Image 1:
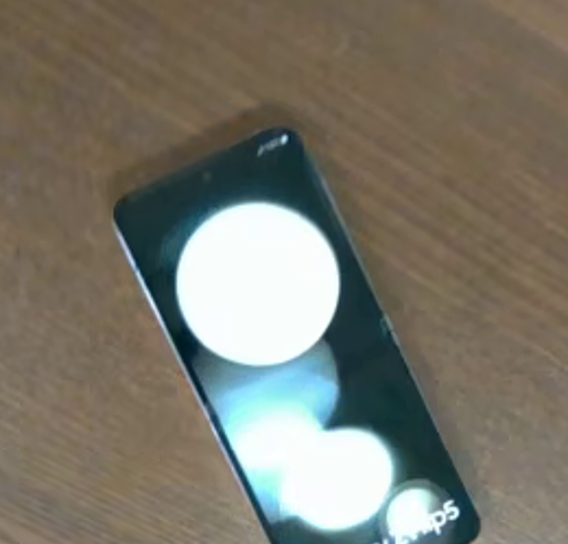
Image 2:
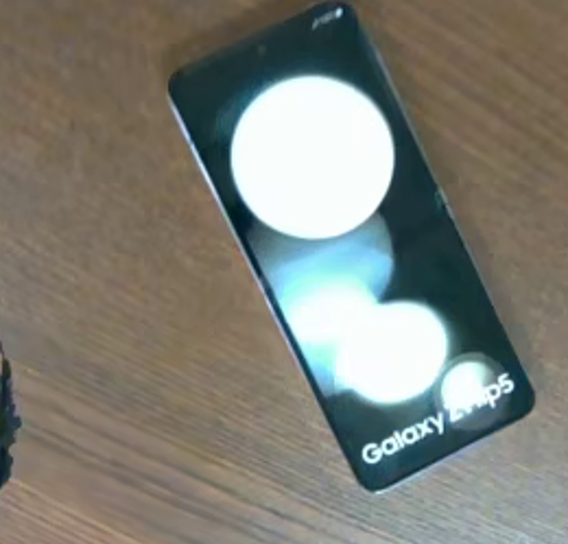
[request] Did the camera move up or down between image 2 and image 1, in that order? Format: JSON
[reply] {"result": "up"}
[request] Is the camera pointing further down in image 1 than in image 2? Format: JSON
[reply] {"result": "no"}
